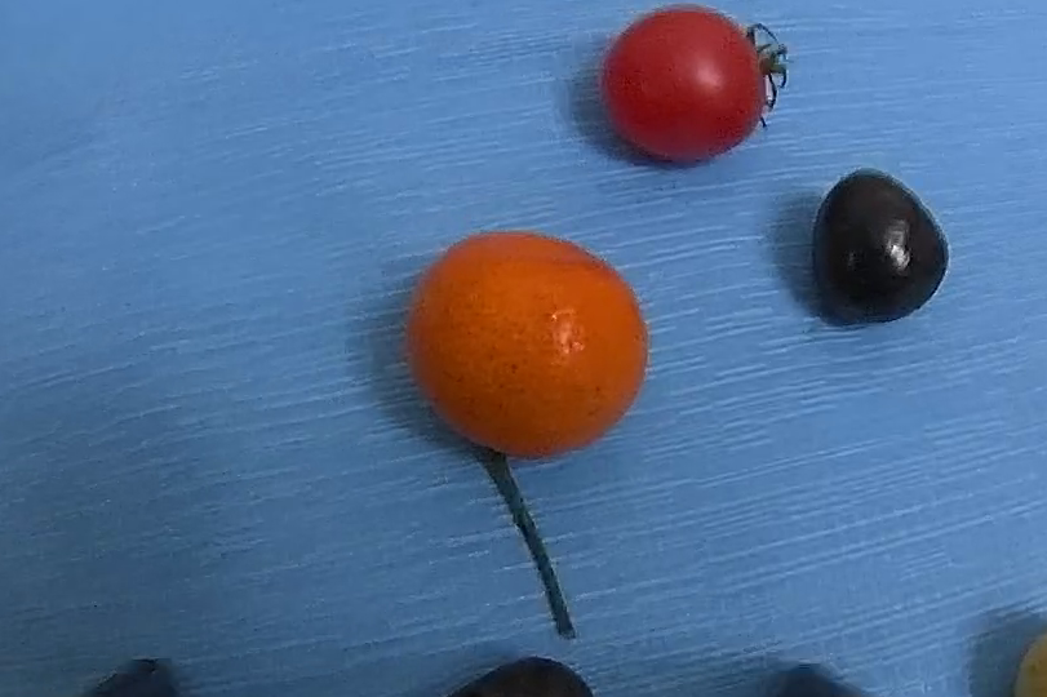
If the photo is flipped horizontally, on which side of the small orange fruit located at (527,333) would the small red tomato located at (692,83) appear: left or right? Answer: left
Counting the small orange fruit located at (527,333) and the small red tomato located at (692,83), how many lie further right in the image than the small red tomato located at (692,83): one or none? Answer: none
